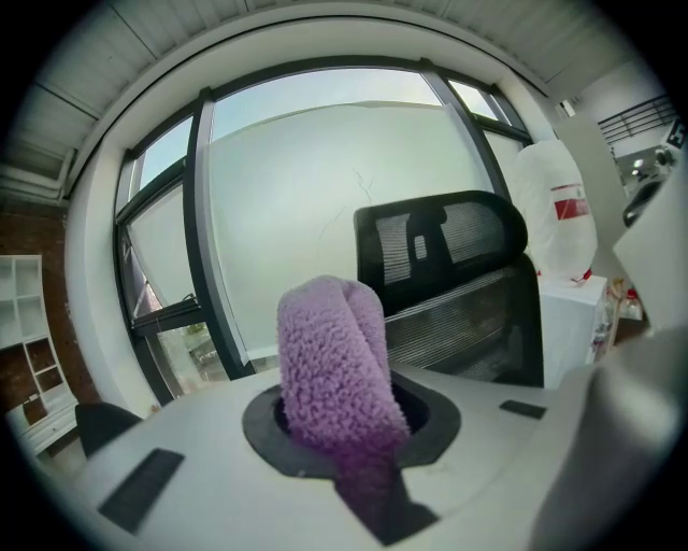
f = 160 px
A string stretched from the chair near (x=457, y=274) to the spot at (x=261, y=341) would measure 33.6 inches.
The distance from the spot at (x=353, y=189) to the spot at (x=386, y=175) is 7.6 inches.
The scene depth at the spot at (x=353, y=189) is 28.5 inches.
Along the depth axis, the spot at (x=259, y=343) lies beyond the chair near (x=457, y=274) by 18.5 inches.
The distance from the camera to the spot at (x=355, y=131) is 27.7 inches.
